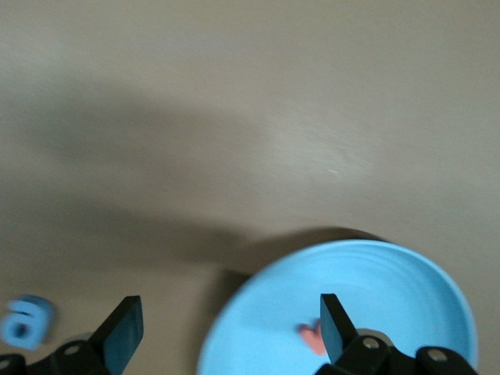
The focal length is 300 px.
Horizontally, the gripper falls on this side of the small red letter at (x=311, y=337) in the photo: left
To be horizontally centred in the photo, the blue plate at (x=375, y=280) would need to move left.
Moving the small red letter at (x=311, y=337) over to the blue letter at (x=28, y=320) requires a horizontal shift in the frame to the left.
In image terms, the vertical direction the blue plate at (x=375, y=280) must move to reach the small red letter at (x=311, y=337) is down.
